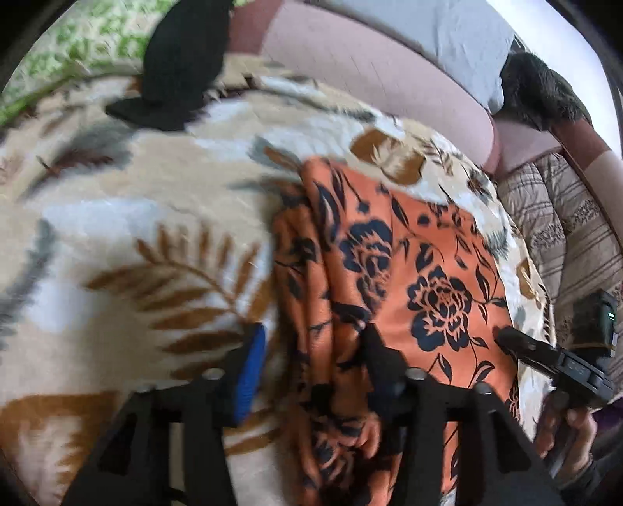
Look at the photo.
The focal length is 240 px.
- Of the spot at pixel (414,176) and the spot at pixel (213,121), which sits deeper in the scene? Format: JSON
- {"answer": "spot at pixel (414,176)"}
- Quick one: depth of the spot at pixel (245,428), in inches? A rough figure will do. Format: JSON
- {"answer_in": 4}
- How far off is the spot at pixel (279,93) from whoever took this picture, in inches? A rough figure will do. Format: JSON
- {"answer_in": 11}
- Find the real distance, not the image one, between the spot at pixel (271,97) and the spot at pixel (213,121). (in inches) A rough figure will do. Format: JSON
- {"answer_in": 4}
